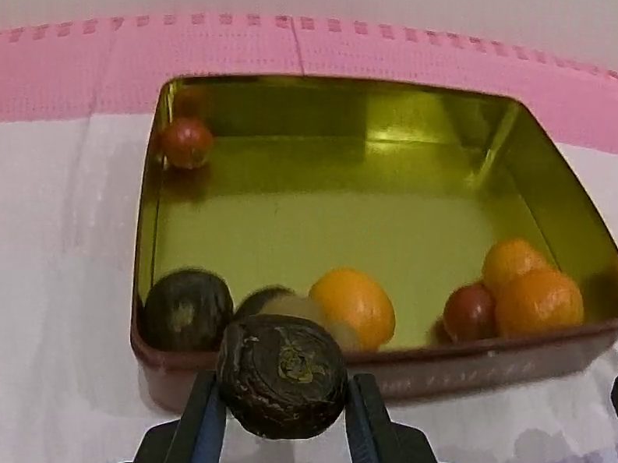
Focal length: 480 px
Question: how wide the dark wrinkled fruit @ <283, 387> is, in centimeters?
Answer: 3.1cm or so.

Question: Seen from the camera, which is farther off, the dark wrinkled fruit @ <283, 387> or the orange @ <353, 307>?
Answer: The orange is the more distant one.

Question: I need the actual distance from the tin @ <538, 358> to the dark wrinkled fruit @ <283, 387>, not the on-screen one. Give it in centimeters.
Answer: Estimated: 13.9cm.

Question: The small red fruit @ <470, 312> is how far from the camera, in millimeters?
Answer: About 208mm.

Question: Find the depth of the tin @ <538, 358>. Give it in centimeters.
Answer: About 18.7cm.

